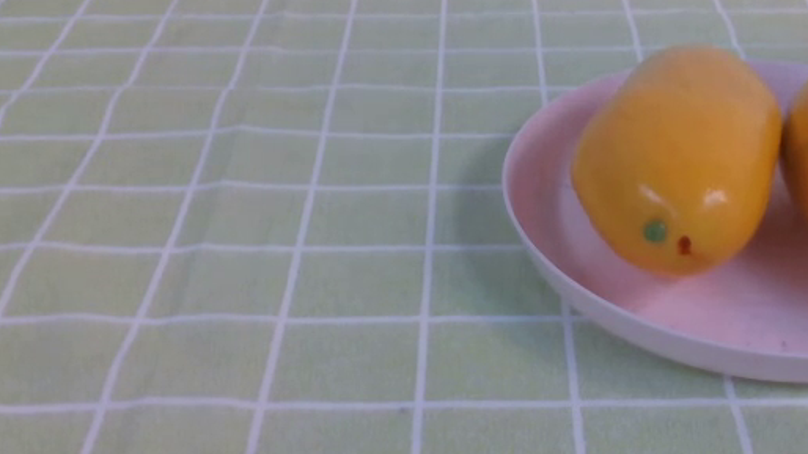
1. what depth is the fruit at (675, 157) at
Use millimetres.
292
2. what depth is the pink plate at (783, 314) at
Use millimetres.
319
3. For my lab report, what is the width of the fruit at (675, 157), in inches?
2.5
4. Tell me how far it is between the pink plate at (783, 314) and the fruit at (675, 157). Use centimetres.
6.9
